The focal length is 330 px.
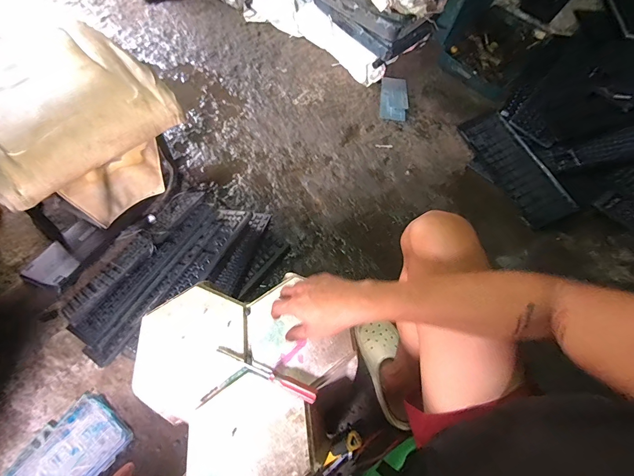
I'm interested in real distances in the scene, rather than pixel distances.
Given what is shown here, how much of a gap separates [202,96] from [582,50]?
1.448m

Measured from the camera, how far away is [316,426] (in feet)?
2.438

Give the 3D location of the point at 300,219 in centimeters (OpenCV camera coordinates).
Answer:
(-5.0, -5.5, 101.0)

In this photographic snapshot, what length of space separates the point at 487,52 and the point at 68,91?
1.381 metres

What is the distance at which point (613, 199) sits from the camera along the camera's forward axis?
1.055 m

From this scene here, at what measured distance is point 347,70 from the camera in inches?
52.45

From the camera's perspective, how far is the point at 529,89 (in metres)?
1.222

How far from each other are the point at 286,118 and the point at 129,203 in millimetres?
606

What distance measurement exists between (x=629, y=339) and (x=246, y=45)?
60.46 inches

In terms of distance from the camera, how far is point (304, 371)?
581mm

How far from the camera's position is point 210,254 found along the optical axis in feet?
2.803

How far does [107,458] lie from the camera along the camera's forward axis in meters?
0.684

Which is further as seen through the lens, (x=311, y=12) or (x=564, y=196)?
(x=311, y=12)

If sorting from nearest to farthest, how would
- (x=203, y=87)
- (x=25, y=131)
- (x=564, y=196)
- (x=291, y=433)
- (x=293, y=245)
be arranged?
(x=291, y=433) → (x=25, y=131) → (x=293, y=245) → (x=564, y=196) → (x=203, y=87)

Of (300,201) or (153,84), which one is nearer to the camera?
(153,84)

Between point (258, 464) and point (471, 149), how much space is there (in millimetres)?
1109

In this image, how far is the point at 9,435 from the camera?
68.6cm

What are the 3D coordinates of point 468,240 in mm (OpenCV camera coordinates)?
(211, 3, 465)

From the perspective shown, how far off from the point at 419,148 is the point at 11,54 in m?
1.149

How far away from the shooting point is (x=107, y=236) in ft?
3.019

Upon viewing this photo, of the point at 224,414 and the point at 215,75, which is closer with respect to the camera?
the point at 224,414

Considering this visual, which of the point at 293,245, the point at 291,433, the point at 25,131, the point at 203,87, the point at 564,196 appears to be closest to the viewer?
the point at 291,433

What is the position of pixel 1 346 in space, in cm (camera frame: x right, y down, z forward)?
(-71.5, 24.4, 75.6)
